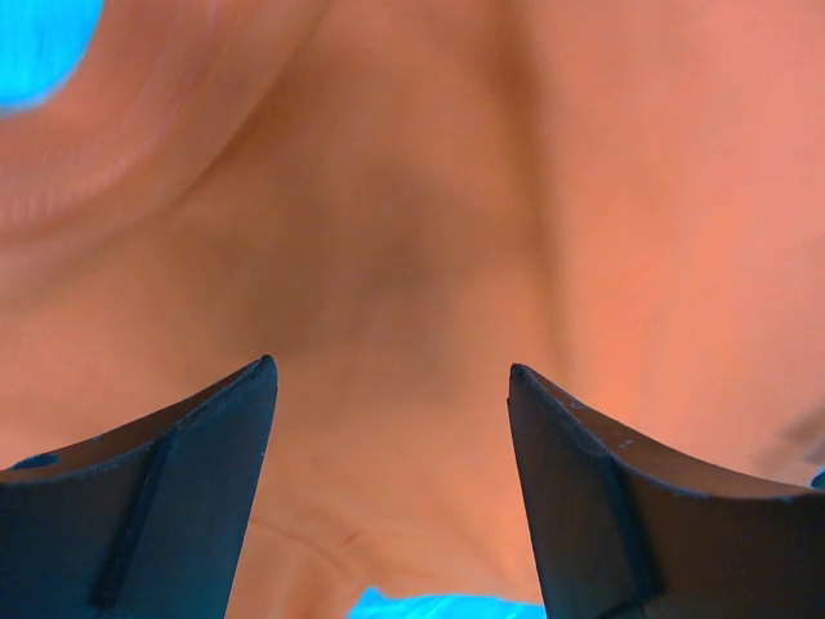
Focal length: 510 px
From the tips of the fingers, how far is it to the orange t-shirt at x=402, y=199? Reply in plain English.
=> Measured at the fingertips, my distance to the orange t-shirt is 6.3 cm.
